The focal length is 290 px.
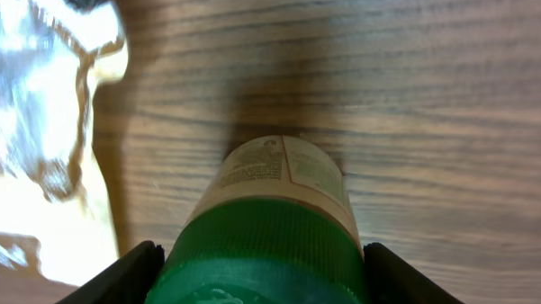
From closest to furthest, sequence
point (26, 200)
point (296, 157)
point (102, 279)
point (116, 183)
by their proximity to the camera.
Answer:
point (102, 279)
point (296, 157)
point (26, 200)
point (116, 183)

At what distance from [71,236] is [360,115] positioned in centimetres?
16.2

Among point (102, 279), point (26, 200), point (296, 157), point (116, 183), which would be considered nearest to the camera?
point (102, 279)

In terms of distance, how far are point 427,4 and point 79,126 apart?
15.5cm

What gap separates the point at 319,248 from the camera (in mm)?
72

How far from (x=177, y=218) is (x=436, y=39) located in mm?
160

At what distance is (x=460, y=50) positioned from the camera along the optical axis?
0.407ft

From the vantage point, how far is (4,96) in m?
0.117

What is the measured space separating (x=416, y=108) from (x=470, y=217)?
0.068m

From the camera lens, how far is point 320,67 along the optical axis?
5.21 inches

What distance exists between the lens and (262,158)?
0.113 metres

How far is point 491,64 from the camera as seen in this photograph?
0.125 meters

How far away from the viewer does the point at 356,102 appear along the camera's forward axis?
0.137 metres

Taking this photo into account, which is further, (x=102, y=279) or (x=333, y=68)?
(x=333, y=68)

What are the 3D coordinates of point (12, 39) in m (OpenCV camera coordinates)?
(-0.097, -0.043, 0.108)

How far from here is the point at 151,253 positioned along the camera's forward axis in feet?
0.287

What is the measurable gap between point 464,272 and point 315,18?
0.161 meters

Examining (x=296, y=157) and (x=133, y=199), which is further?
(x=133, y=199)

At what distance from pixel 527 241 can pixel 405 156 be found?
3.30 inches

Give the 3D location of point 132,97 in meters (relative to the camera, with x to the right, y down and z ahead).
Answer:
(-0.070, -0.028, 0.147)

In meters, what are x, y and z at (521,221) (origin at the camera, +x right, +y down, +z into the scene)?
(0.130, 0.036, 0.151)

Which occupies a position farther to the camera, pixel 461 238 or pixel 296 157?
pixel 461 238

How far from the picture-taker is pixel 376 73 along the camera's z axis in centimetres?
13.1
